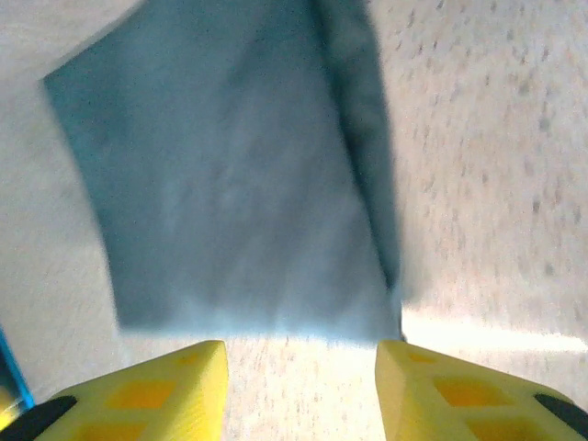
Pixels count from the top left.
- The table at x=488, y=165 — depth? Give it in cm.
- 16.7 centimeters
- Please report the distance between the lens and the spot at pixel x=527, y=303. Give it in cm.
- 17.7 centimeters
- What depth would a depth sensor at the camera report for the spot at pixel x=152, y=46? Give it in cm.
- 21.8 centimeters
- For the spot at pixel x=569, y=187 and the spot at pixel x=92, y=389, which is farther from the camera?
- the spot at pixel x=569, y=187
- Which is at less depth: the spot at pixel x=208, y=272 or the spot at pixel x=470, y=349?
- the spot at pixel x=470, y=349
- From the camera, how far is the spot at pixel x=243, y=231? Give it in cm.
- 21.7 centimeters
